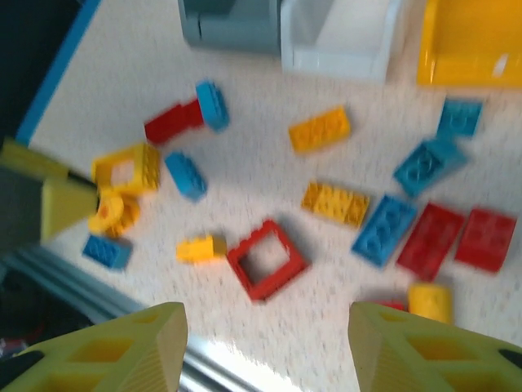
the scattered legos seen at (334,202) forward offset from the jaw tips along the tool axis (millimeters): 212
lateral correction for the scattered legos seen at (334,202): right
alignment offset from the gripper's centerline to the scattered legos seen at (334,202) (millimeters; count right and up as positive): [69, -70]
